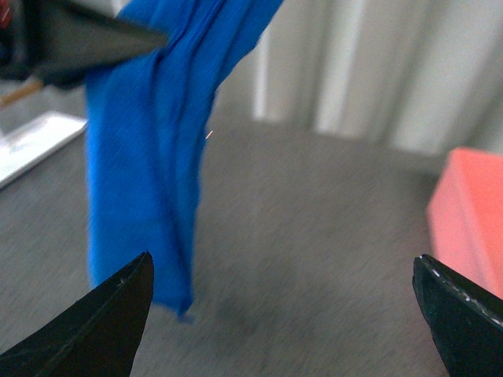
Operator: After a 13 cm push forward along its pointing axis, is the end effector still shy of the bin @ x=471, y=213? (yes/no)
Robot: yes
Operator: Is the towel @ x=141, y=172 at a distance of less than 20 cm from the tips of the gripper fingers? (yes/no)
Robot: yes
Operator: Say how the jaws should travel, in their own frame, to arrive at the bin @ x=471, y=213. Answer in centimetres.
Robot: The gripper should go 22 cm to the right, 11 cm down and 20 cm forward.
